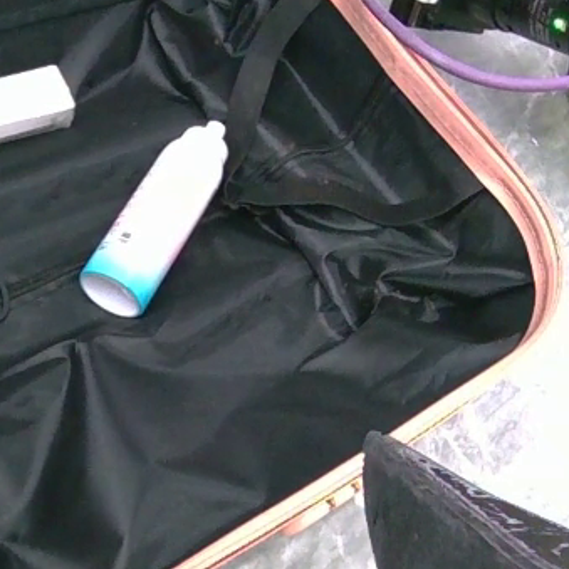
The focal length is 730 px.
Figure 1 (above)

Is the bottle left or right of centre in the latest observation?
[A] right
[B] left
B
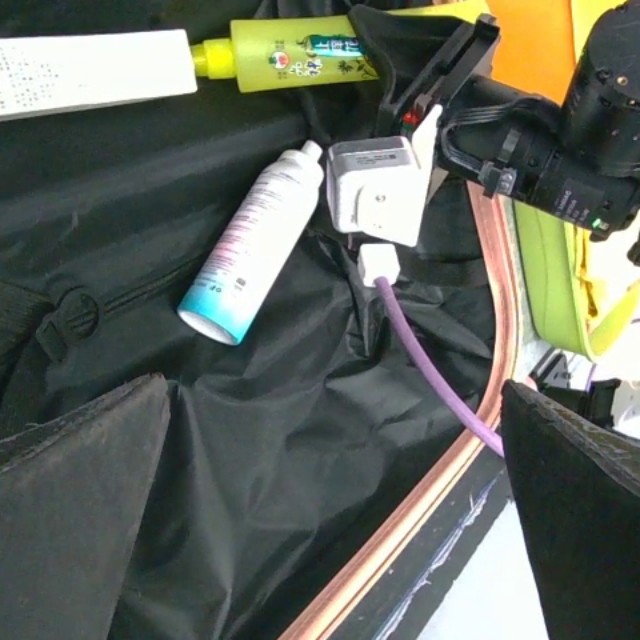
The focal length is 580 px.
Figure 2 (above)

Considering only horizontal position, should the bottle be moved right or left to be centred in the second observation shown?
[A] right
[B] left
A
